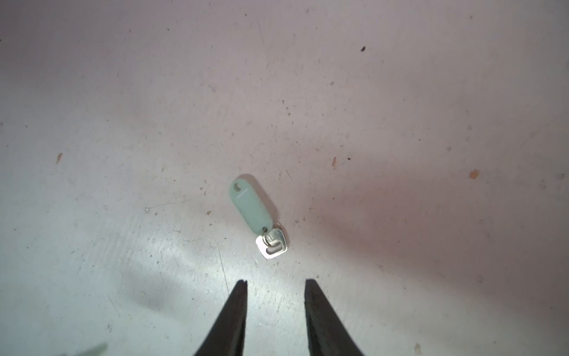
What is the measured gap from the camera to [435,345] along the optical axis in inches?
6.16

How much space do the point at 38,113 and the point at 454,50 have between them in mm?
370

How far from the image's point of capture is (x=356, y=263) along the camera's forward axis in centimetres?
16.2

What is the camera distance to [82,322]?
175 mm

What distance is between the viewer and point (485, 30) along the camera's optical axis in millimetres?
162

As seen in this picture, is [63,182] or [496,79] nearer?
[496,79]

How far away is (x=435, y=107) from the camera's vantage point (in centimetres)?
16.2

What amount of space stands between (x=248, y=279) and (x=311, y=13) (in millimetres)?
219

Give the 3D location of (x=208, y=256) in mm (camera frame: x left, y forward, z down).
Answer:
(55, 170, 63)

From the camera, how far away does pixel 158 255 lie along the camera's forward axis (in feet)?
0.566

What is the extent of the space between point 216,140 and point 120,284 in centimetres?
14.5

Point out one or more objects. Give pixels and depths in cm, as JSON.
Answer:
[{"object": "pale green oval tag", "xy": [250, 209], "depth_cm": 16.9}]

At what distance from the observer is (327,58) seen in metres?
0.169

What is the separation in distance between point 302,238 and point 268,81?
128 millimetres

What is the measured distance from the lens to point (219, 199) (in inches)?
6.72

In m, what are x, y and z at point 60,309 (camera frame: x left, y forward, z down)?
(0.189, 0.177, 0.110)
